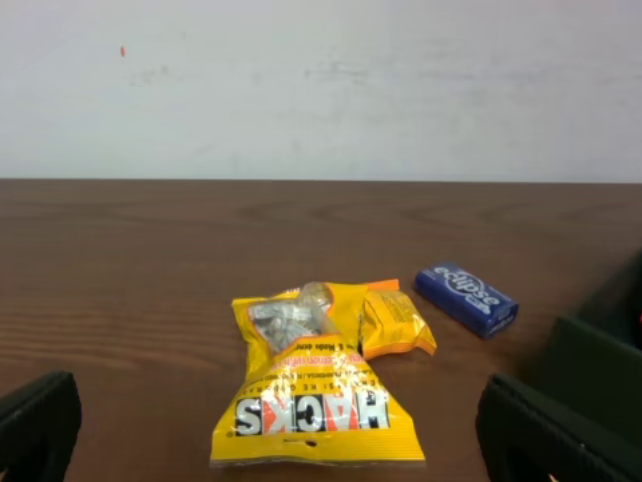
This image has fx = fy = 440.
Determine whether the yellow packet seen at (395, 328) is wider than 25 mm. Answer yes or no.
yes
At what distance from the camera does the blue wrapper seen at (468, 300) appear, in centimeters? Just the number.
34.7
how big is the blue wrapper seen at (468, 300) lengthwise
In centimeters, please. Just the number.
7.8
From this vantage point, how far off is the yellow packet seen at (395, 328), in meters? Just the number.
0.314
